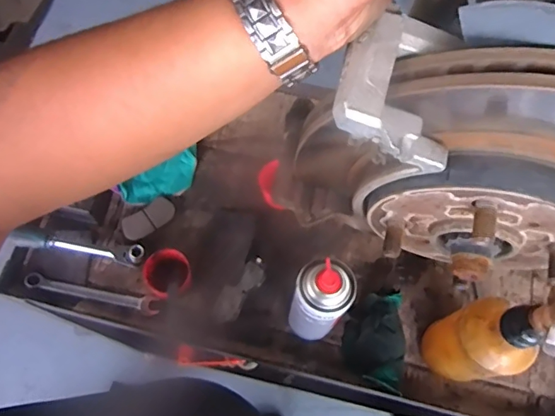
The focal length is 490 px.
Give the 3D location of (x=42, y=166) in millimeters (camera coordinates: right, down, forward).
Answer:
(-130, -23, 261)

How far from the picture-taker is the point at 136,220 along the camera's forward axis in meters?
0.756

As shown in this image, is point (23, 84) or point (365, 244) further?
point (365, 244)

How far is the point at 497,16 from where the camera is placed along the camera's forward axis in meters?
0.237

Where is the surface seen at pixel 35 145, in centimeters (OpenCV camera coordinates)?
(-12.9, -3.3, 25.3)

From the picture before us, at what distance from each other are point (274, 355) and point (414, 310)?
21.9 cm

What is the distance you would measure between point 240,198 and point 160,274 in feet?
0.600

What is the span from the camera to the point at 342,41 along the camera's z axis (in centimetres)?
24.8

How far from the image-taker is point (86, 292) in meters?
0.717

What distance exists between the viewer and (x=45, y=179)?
10.62 inches

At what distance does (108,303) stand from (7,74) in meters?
0.513

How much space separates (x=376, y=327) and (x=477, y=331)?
167 millimetres

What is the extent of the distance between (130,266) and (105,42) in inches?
21.59

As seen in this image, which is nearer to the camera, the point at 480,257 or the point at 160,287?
the point at 480,257

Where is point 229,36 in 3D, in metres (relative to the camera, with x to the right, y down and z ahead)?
(-0.023, -0.081, 0.230)

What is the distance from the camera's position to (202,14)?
0.232 meters

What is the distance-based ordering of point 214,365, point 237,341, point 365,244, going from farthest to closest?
point 214,365, point 365,244, point 237,341

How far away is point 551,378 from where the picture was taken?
2.268 feet

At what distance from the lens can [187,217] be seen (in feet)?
2.562

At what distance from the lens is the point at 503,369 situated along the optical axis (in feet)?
1.782

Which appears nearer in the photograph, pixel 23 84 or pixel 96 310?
pixel 23 84

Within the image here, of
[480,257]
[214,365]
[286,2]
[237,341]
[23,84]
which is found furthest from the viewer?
[214,365]

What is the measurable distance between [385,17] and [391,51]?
0.063 feet
